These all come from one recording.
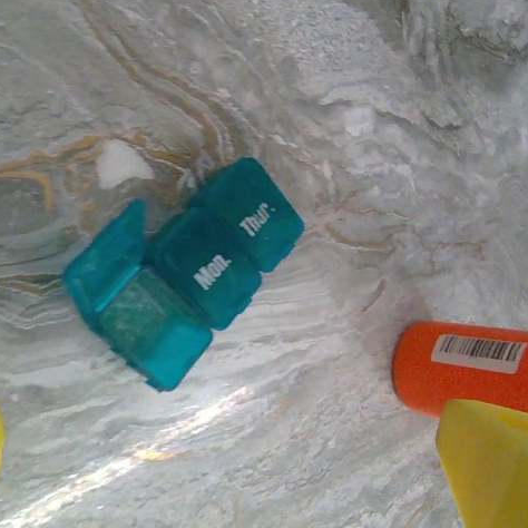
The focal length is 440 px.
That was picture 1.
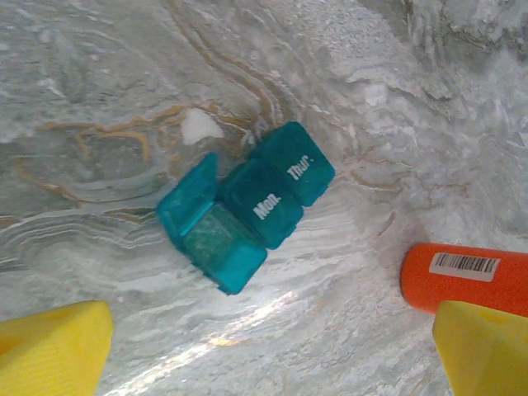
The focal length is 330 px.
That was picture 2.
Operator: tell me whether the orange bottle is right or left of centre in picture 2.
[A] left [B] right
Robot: B
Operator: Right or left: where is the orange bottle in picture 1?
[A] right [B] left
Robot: A
